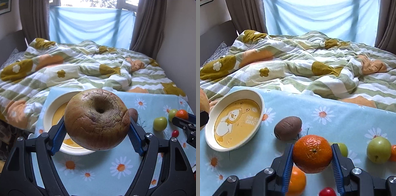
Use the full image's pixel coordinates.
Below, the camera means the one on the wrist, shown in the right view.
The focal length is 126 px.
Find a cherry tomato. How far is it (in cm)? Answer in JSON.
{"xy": [327, 195], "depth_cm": 17.9}
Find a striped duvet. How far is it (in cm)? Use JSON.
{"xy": [311, 74], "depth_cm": 68.1}
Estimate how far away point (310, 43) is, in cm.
91.4
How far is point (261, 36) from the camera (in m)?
0.815
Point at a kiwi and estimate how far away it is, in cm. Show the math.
Location: (288, 127)
Endpoints: (284, 141), (291, 116)
Size in the image = √((291 - 284)² + (141 - 116)²) = 26 px
Physical size ≈ 5.6 cm
Distance = focal length · physical size / size in the image = 126 · 5.6 / 26 = 27.1 cm
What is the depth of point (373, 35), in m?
1.055
